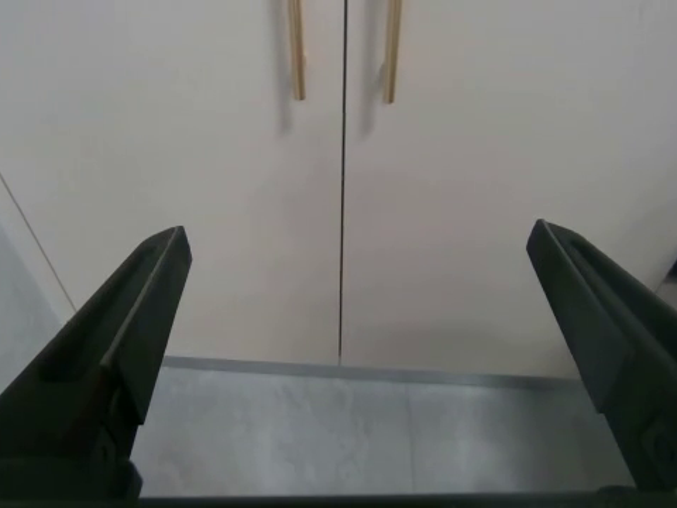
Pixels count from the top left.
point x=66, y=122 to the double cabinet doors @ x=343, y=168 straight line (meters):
0.28
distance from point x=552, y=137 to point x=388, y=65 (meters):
0.17
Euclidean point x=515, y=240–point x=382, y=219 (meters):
0.15
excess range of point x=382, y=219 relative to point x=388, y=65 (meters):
0.12
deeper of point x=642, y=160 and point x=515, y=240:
point x=515, y=240
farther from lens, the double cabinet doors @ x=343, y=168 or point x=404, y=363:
point x=404, y=363
